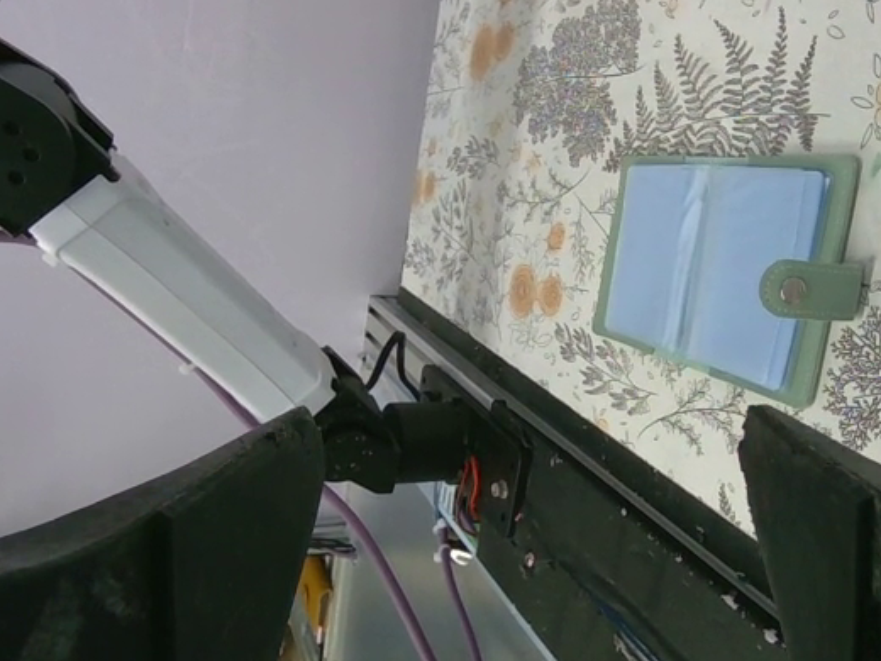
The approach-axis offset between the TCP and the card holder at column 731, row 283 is 14.7 cm.
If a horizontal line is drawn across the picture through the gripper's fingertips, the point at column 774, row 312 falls above it.
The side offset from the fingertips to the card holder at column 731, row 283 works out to 8.9 cm to the right.
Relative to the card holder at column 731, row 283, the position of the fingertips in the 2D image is lower.
